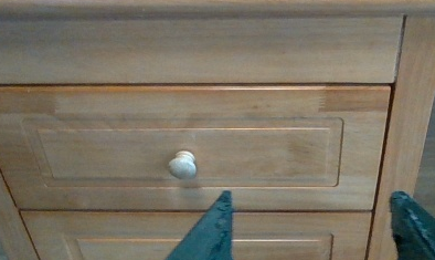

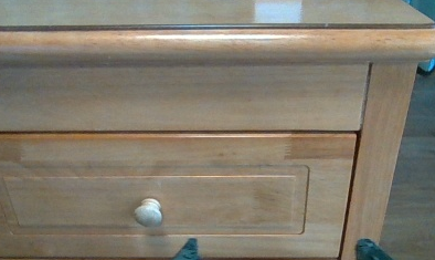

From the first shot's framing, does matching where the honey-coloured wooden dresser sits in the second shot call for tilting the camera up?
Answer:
yes
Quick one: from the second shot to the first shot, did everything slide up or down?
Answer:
up
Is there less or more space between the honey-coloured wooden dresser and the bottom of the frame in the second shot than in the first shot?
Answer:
less
